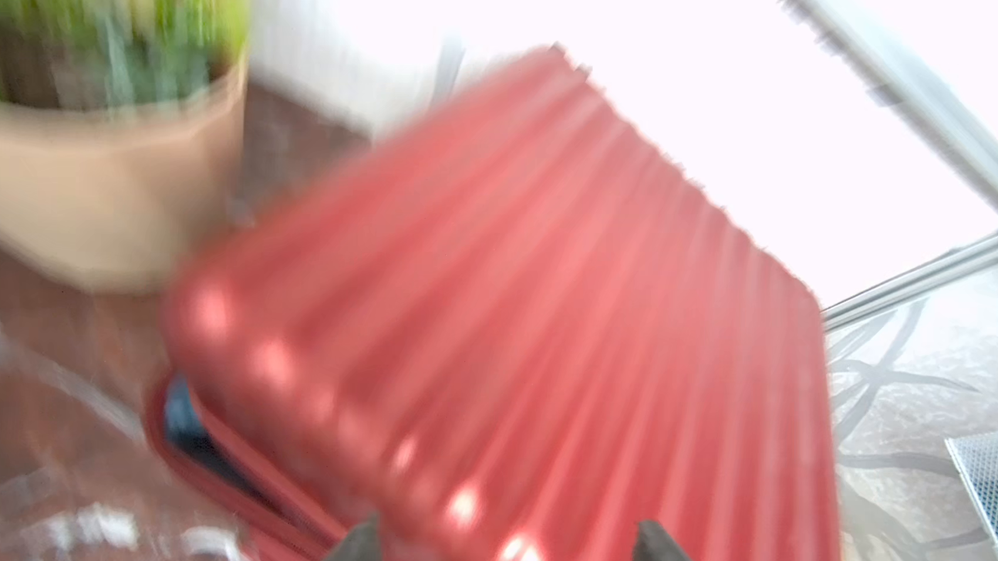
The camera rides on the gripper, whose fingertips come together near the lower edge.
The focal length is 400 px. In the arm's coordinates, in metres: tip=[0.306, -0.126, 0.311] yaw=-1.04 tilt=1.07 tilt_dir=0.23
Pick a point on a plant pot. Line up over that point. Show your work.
Plant pot: pixel (98, 193)
Spot straight below the gripper: (408, 553)
Offset right in the image ~ -0.185 m
Offset up in the image ~ 0.176 m
Image right, in the arm's axes = (cos(yaw), sin(yaw)) = (cos(-1.04), sin(-1.04)) = (0.506, -0.862)
Image up, in the arm's axes = (-sin(yaw), cos(yaw)) = (0.862, 0.506)
Move = offset right * image right + offset up * image up = -0.185 * (0.506, -0.862) + 0.176 * (0.862, 0.506) = (0.058, 0.249) m
Target = tip + move = (0.306, -0.126) + (0.058, 0.249) = (0.364, 0.123) m
Distance to move = sqrt(0.058**2 + 0.249**2) = 0.256 m
Lined up already (within 0.02 m)? 0.256 >= 0.02, so no
